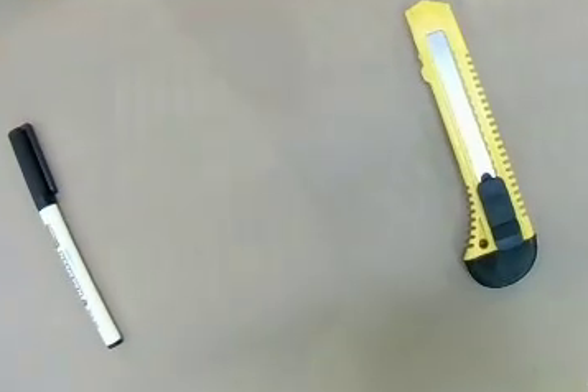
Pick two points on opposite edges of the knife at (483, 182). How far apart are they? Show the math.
True span ~ 14.3 cm
Edges: (441, 3), (508, 285)
Span in pixels = sqrt((508 - 441)**2 + (285 - 3)**2) = 290 px
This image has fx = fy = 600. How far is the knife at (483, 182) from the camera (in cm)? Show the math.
Depth = focal length * true span / span in pixels = 600 * 14.3 / 290 = 29.6 cm
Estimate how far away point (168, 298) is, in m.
0.311
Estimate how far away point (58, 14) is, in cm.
29.2
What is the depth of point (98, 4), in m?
0.291
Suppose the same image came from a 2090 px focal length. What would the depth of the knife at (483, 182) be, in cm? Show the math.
Depth = focal length * true span / span in pixels = 2090 * 14.3 / 290 = 103.1 cm
